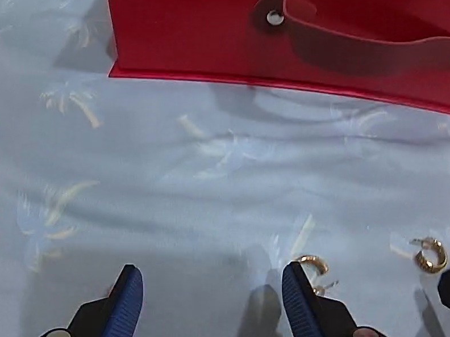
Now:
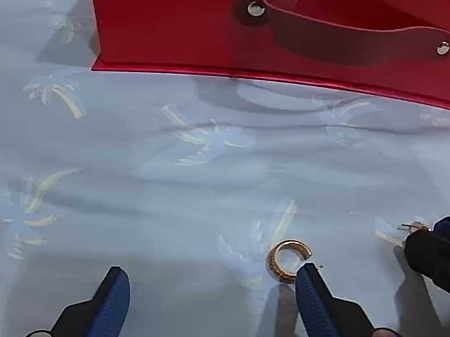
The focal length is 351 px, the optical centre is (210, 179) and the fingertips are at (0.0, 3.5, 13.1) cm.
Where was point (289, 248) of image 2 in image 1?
[307, 263]
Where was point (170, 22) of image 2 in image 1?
[188, 30]
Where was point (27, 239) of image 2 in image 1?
[47, 252]
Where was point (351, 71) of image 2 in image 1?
[369, 80]
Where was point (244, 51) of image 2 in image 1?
[262, 59]
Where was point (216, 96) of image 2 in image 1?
[234, 105]
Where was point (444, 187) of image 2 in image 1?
out of view
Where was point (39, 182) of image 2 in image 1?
[59, 194]
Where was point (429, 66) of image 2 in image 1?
[447, 75]
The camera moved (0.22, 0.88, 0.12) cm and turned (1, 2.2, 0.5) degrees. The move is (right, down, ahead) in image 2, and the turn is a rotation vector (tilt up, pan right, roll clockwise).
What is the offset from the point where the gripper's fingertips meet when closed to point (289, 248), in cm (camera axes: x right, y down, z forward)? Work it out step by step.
Same point in image 1: (307, 263)
Lens distortion: small
Corrected for the turn = (307, 263) rotated by (-1, -2.2, -0.5) degrees = (294, 268)
Shift in y = 268 - 248 = 20 px
Pixels from centre = 268 - 179 = 89 px
Depth = (focal length * move down - pixels from centre * move ahead) / shift = (351 * 0.88 - 89 * 0.12) / 20 = (308.88 - 10.68) / 20 = 298.2 / 20 = 14.9 cm
Right of the camera ≈ 3.5 cm
Down from the camera ≈ 3.0 cm
From the fingertips = (right, down, depth) - fingertips = (3.5, 3.0, 14.9) - (0.0, 3.5, 13.1) = (3.5, -0.5, 1.8) cm
Would the fingertips close on that exact spot? no
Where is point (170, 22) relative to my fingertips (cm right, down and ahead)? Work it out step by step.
Same point in image 1: (188, 30)
Lens distortion: too large to triangulate
Estimated depth ≈ 18.9 cm
Right of the camera ≈ -2.3 cm
Down from the camera ≈ -9.2 cm
From the fingertips = (right, down, depth) - fingertips = (-2.3, -9.2, 18.9) - (0.0, 3.5, 13.1) = (-2.3, -12.7, 5.8) cm
Would the fingertips close on that exact spot? no
